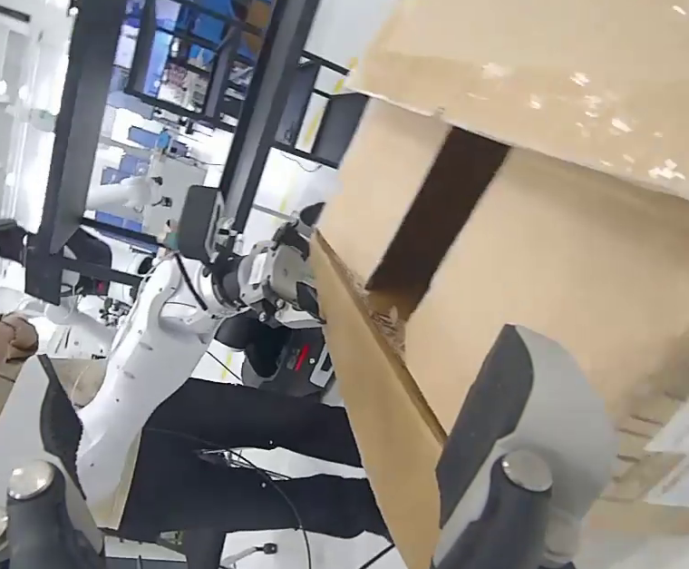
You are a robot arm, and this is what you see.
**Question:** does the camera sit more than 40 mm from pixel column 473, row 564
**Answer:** yes

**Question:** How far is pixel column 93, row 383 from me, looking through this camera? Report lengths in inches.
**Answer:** Roughly 31.6 in.

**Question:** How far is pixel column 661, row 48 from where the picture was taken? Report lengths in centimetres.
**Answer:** That's 15.1 cm.

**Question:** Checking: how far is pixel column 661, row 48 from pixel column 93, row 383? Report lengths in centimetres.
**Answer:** roughly 92.8 cm

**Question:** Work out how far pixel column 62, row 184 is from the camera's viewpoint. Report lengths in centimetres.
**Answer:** About 70.2 cm.

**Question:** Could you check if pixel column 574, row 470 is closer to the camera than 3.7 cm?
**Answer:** no

